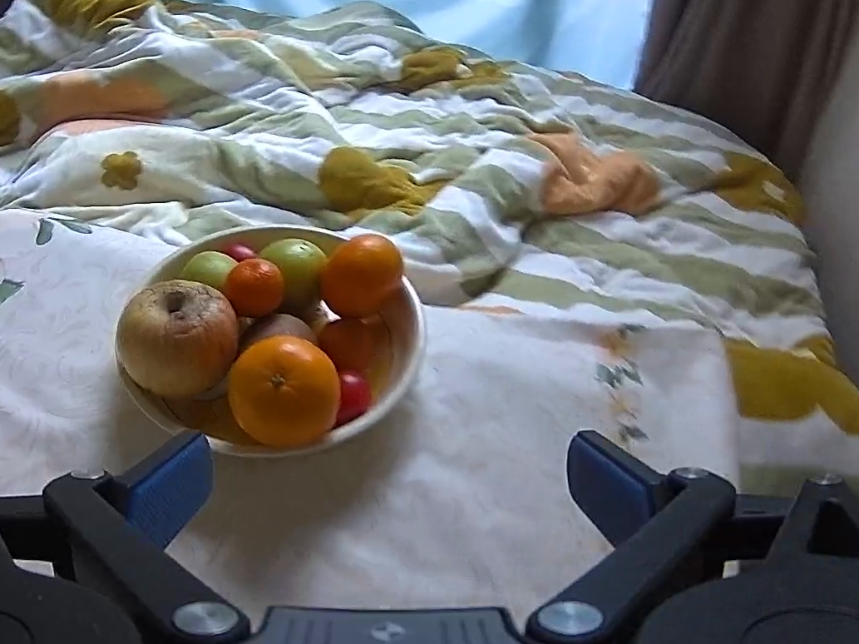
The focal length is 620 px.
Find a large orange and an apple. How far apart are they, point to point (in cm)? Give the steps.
Large orange: pixel (282, 383), depth ≈ 29.8 cm
Apple: pixel (295, 259), depth ≈ 39.9 cm
Difference across the image ≈ 6.6 cm
Depth difference = 39.9 − 29.8 = 10.1 cm
Distance = √(difference across the image² + depth difference²) = √(6.6² + 10.1²) = 12.1 cm
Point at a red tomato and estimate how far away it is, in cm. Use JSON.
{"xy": [356, 394], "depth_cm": 35.2}
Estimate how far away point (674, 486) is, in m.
0.09
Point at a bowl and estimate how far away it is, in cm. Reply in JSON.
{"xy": [397, 360], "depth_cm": 39.1}
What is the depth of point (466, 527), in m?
0.33
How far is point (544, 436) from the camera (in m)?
0.37
